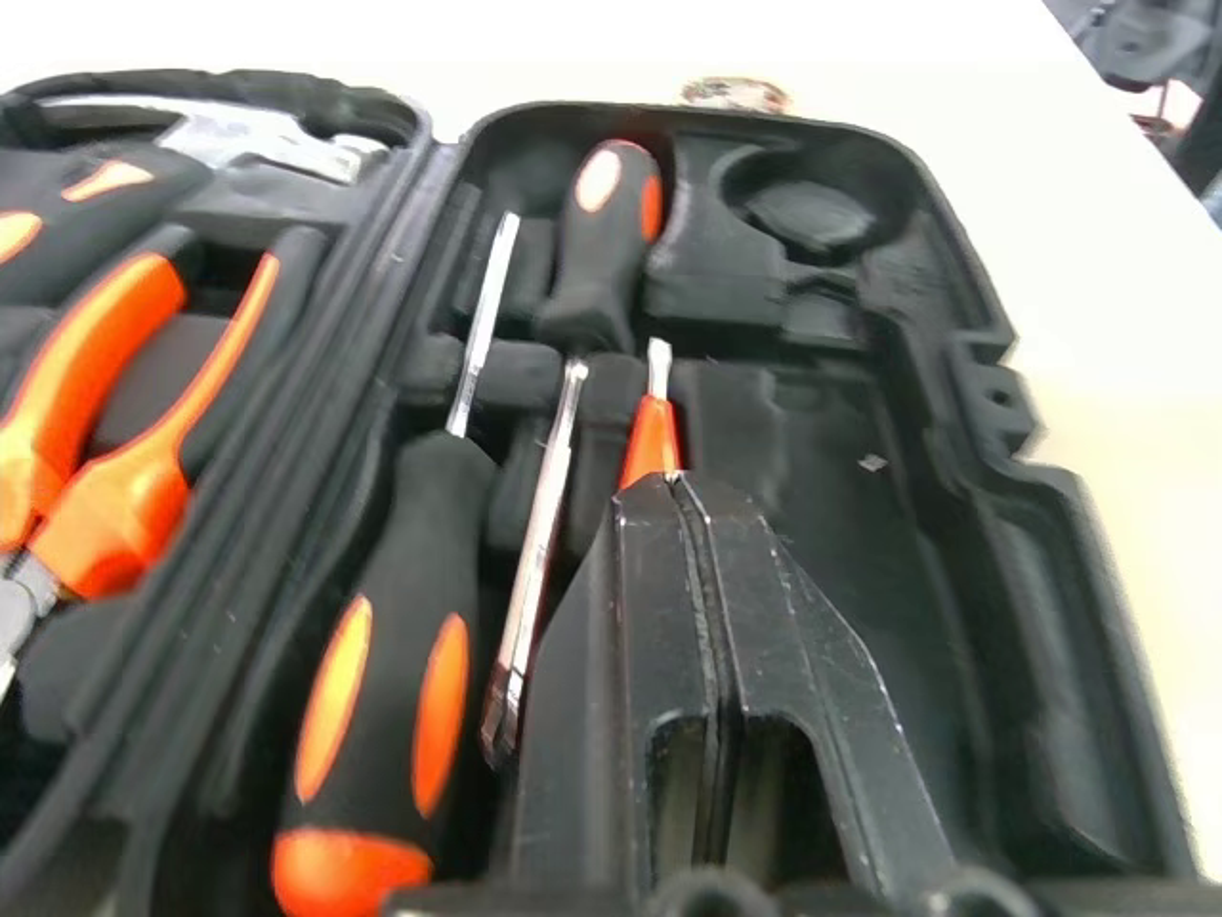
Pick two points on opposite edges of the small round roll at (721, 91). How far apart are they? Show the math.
Real span ≈ 4.2 cm
Endpoints: (683, 89), (789, 97)
Span in pixels = √((789 - 683)² + (97 - 89)²) = 106 px
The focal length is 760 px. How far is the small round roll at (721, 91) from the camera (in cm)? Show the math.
Distance from the camera = focal length · real span / span in pixels = 760 · 4.2 / 106 = 30.1 cm
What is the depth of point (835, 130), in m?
0.229
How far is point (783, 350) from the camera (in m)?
0.191
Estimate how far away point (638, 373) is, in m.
0.164
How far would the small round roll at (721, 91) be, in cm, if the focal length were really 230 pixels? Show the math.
Distance from the camera = focal length · real span / span in pixels = 230 · 4.2 / 106 = 9.1 cm
